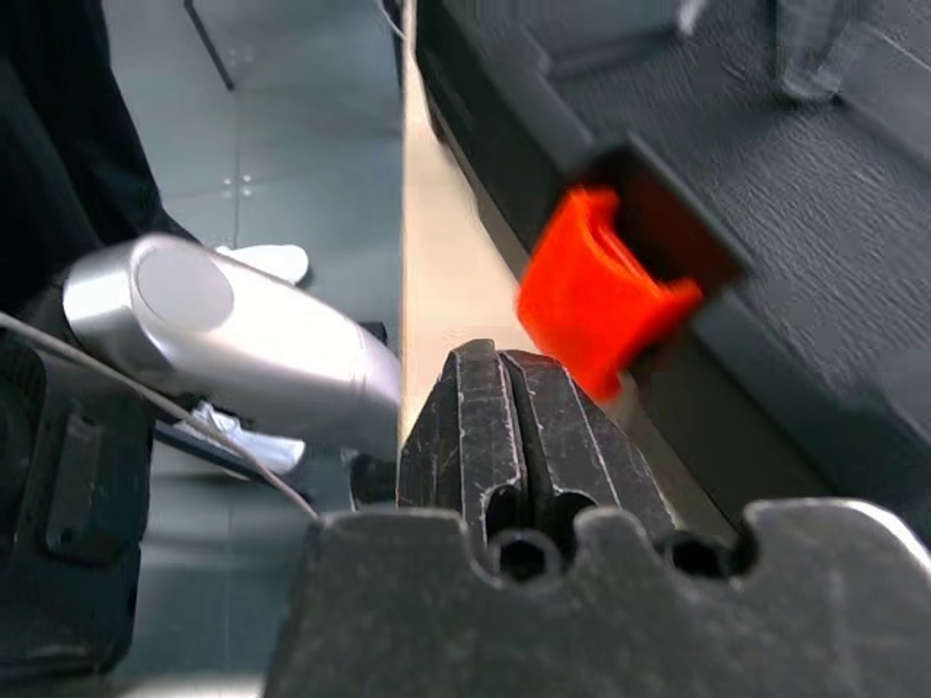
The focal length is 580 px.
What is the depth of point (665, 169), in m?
0.103
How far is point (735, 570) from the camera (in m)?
0.051
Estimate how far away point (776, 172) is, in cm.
11.0
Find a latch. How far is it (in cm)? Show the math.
Position in the image: (592, 293)
Endpoints: (542, 237), (653, 342)
Span in the image = √((653 - 542)² + (342 - 237)²) = 153 px
Actual span ≈ 3.0 cm
Depth = focal length × actual span / span in the image = 580 × 3.0 / 153 = 11.4 cm
